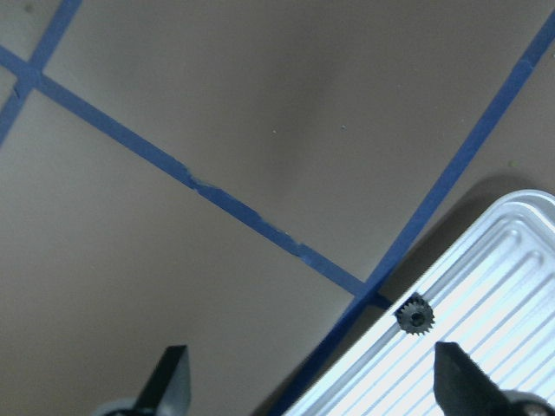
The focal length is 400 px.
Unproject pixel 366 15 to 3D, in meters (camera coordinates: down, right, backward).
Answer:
(-0.109, 0.049, -0.227)

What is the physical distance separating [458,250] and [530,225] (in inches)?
1.77

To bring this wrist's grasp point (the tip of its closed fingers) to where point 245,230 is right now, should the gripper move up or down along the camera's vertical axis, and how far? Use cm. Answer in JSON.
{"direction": "up", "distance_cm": 4.4}

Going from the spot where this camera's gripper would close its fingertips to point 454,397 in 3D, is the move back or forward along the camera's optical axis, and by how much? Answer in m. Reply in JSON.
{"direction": "back", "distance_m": 0.032}

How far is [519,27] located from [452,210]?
109 millimetres

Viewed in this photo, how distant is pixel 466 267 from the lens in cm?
24.5

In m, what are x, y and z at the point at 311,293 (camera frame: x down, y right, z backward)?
(0.053, 0.020, -0.251)

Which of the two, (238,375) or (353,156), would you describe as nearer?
(353,156)

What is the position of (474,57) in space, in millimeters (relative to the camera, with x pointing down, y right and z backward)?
(-86, 111, -229)

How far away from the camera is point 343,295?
0.25 meters

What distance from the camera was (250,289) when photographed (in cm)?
25.1

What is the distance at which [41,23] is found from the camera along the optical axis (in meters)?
0.23

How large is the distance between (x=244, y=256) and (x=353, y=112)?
10.8 cm

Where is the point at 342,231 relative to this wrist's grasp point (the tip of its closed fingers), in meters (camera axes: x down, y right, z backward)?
(-0.043, 0.027, -0.085)

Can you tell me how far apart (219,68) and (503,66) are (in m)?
0.16

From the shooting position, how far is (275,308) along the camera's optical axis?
0.828 ft

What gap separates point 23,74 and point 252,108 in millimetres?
136

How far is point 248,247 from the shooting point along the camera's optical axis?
247mm

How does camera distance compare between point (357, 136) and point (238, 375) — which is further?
point (238, 375)

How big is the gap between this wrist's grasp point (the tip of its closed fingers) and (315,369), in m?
0.11

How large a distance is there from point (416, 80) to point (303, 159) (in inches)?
3.09

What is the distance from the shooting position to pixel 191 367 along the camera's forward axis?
0.26 m

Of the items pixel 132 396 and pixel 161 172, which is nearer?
pixel 161 172

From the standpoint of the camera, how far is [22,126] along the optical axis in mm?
239

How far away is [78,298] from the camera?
10.00 inches
